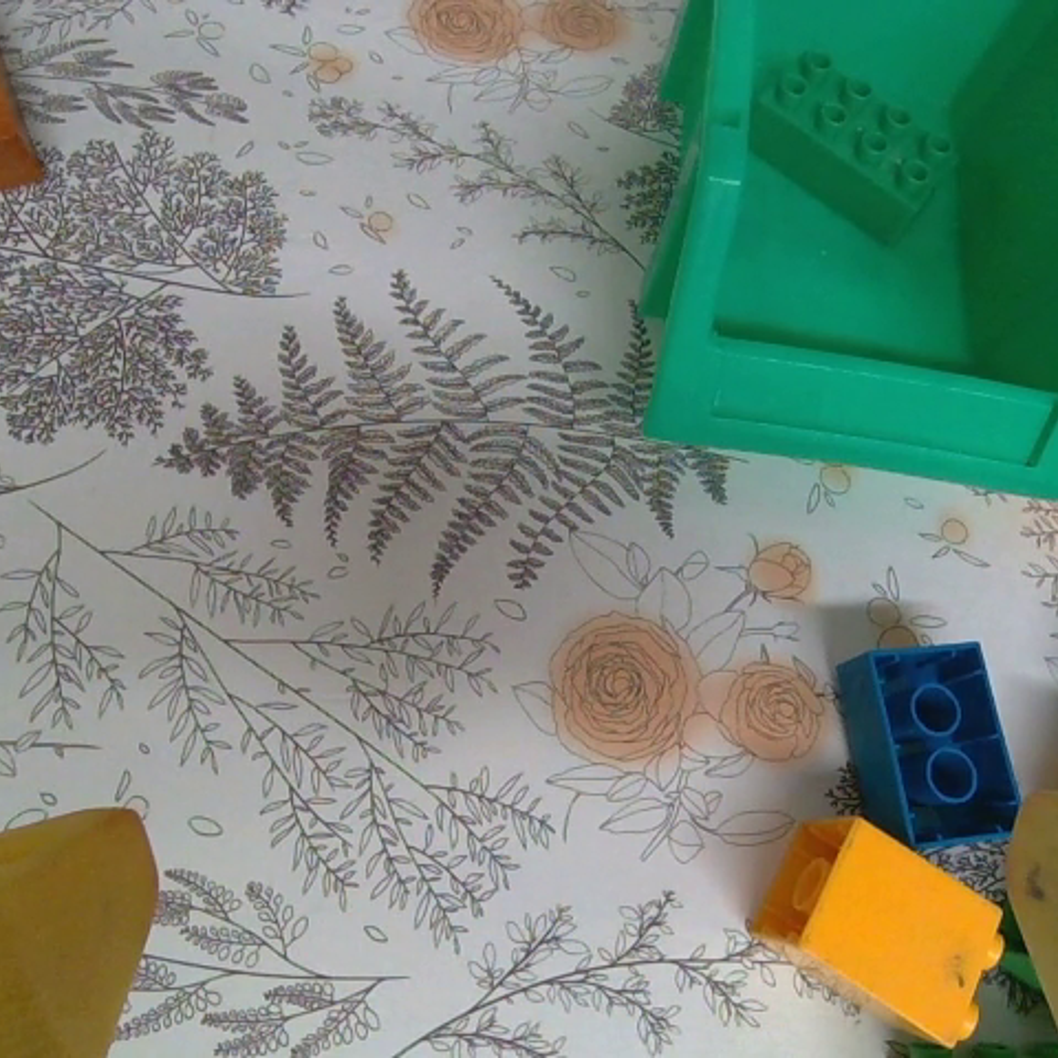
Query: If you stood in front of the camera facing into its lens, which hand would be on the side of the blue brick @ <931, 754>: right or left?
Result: left
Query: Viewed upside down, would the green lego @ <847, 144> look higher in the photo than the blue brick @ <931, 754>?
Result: no
